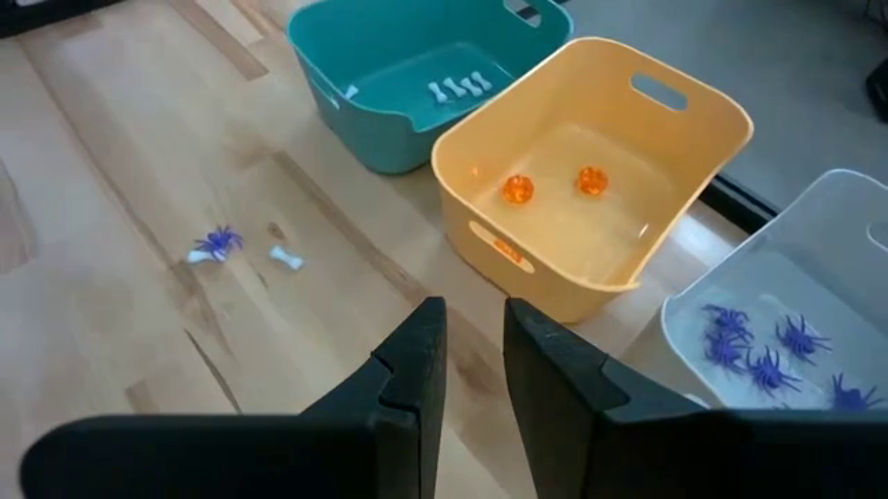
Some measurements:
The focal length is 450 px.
> To drag the white bone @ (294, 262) away from the centre of the photo, which way should it be pulled, left or right?
Left
> Is the left half of the image free of the part of the orange bin @ (605, 111)?
Yes
> Gripper yanks the spider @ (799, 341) sideways, camera view: which way does it go, right or left?
Left
> Suppose a toy car drives from the orange bin @ (605, 111) straight to the photo's left side. Does it have to cross the middle of the photo?
Yes
